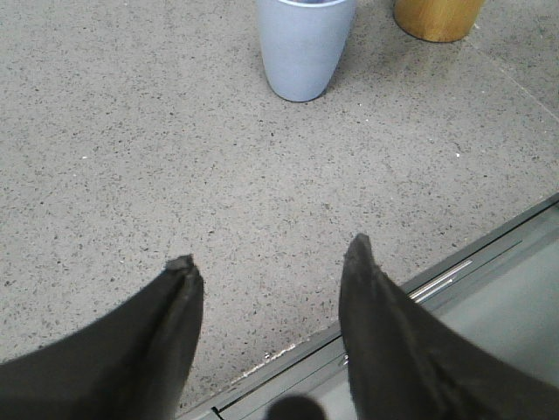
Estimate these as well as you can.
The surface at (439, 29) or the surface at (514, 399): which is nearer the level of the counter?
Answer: The surface at (439, 29).
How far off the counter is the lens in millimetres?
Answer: 286mm.
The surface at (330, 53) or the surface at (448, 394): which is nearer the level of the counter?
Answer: The surface at (330, 53).
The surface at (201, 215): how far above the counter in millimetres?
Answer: 0mm.
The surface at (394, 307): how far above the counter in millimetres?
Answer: 198mm.
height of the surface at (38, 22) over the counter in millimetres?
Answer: 0mm.
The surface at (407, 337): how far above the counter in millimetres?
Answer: 204mm.
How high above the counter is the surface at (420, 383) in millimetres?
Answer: 207mm.
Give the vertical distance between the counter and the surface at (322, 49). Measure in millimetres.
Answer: 66mm.
